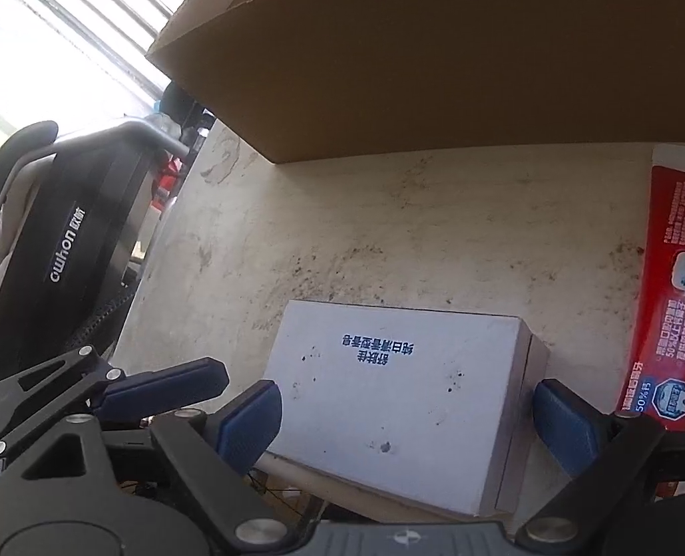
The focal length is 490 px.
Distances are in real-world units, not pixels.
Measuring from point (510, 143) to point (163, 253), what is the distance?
0.294 meters

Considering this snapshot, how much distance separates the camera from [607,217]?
0.568 ft

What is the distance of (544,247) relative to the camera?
18.6 cm

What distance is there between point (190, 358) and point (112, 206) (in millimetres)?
392

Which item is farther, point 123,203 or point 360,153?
point 123,203

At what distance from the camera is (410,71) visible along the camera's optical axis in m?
0.192

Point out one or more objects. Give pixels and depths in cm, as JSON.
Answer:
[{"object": "cardboard box", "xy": [478, 35], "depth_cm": 15.7}]

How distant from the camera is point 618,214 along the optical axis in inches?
6.71

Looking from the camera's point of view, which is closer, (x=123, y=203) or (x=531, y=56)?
(x=531, y=56)

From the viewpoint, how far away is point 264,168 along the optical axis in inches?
13.36

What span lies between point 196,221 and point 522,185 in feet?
0.857

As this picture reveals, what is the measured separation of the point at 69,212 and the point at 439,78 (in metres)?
0.528

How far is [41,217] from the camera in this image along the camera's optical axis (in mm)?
516

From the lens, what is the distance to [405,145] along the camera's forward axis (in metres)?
0.251

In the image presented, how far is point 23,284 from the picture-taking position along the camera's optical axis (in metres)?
0.502

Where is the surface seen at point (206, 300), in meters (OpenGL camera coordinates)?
(-0.092, -0.015, -0.321)

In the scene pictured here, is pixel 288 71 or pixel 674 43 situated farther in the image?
pixel 288 71

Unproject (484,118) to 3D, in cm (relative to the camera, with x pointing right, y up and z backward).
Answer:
(6.2, 7.2, -20.4)
